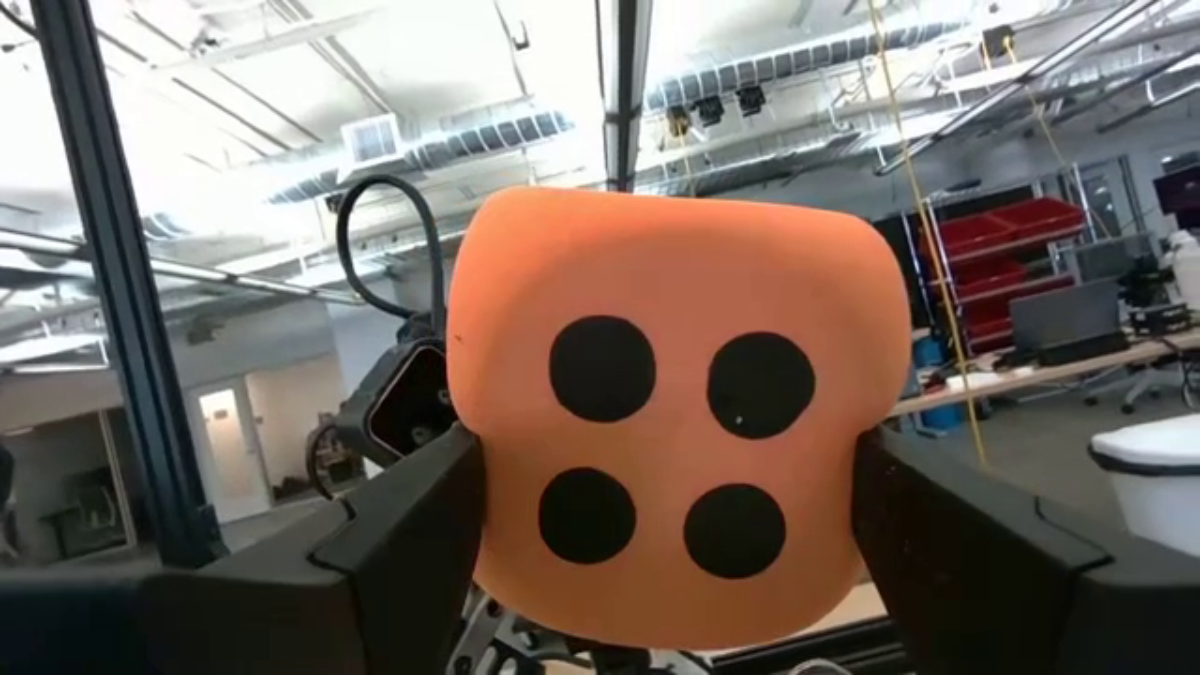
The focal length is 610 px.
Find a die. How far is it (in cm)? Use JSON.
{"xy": [670, 447], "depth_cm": 9.9}
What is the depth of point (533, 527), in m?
0.099
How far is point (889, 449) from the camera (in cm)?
8.9
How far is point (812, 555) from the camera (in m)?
0.098
